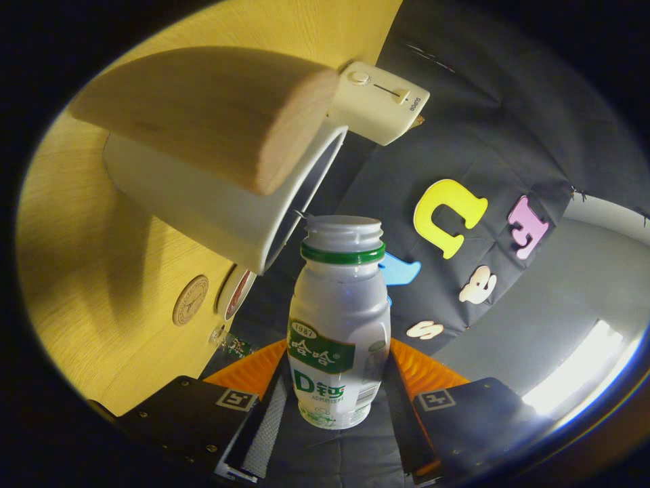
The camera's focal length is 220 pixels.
Prompt: Which is nearer to us in this shot, point (453,338) or the bottle at (339,325)?
(A) point (453,338)
(B) the bottle at (339,325)
Response: B

Prompt: Which is nearer to us in this shot, the little cream-coloured gadget at (380,102) or the cup at (221,196)?
(A) the cup
(B) the little cream-coloured gadget
Response: A

Prompt: Which is nearer to us in this shot, the round wooden coaster at (191,299) or point (479,188)?
(A) the round wooden coaster at (191,299)
(B) point (479,188)
Response: A

Prompt: Which is nearer to us in this shot, point (469,222) or point (324,226)?
(A) point (469,222)
(B) point (324,226)
Response: B

Prompt: Which is nearer to us in this shot, point (381,124) or point (248,382)?
(A) point (381,124)
(B) point (248,382)
Response: B

Prompt: Distance, point (469,222) to the round wooden coaster at (191,299)?
(A) 0.487 metres
(B) 2.152 metres
(C) 1.024 metres
Response: C

Prompt: distance from camera to point (428,314)?
(A) 0.995 metres
(B) 0.477 metres
Response: A

Prompt: Between the cup at (221,196) and the bottle at (339,325), what's the distance?
(A) 0.158 metres
(B) 0.074 metres
(C) 0.336 metres
(D) 0.714 metres
Response: B

